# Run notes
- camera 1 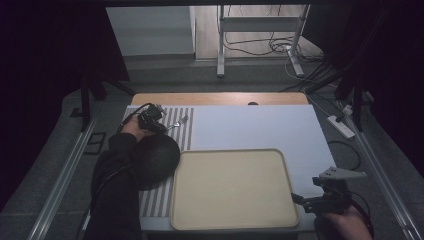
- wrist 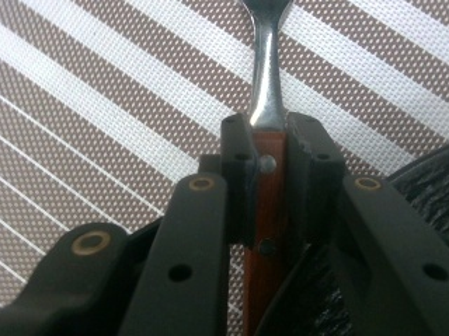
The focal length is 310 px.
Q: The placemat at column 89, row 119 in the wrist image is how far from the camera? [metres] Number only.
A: 0.12
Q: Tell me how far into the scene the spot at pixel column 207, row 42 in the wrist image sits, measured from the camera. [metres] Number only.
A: 0.11
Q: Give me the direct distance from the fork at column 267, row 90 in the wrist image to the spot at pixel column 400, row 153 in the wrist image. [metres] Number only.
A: 0.05
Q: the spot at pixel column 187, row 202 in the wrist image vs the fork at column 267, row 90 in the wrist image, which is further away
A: fork at column 267, row 90 in the wrist image
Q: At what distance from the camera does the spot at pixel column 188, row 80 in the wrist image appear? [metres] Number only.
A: 0.11
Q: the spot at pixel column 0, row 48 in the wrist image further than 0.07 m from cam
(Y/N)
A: Y
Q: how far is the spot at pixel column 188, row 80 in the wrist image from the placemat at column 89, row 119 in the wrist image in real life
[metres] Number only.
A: 0.04
